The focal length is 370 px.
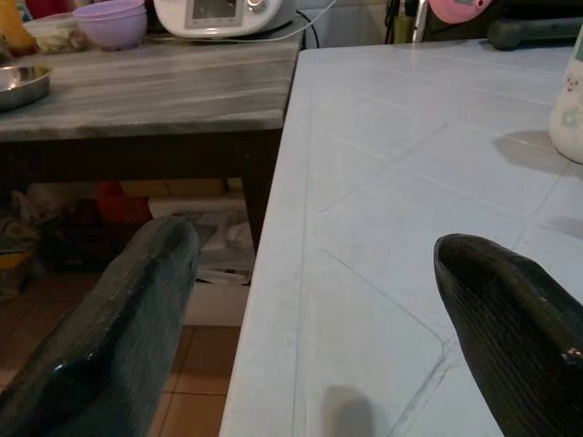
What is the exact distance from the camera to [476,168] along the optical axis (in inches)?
11.24

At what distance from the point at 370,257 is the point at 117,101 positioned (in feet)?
1.446

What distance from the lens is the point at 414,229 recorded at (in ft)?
0.757

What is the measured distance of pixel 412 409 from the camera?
14.2cm

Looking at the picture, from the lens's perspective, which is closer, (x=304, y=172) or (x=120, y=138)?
(x=304, y=172)

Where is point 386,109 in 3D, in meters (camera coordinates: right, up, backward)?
(0.100, 0.116, -0.405)

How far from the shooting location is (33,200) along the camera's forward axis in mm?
1136

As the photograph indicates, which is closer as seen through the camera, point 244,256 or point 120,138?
point 120,138

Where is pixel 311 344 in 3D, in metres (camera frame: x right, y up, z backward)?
(0.008, -0.058, -0.168)

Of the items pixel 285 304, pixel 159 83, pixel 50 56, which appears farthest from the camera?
pixel 50 56

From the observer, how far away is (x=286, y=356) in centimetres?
16.4

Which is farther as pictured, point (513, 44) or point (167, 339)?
point (513, 44)

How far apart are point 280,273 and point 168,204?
3.019 ft

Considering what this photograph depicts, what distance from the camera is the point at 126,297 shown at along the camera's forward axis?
65 mm

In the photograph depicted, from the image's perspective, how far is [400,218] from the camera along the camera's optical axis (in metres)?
0.242

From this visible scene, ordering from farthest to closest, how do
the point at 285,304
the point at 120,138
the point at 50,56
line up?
the point at 50,56 > the point at 120,138 > the point at 285,304

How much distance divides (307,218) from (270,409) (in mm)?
128

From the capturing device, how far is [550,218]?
23.1cm

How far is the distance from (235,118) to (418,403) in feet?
1.157

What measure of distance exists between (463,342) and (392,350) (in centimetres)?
8.0

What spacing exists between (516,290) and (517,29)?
632 millimetres

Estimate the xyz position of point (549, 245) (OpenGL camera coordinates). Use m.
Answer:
(0.144, -0.016, -0.210)

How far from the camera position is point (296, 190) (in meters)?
0.281
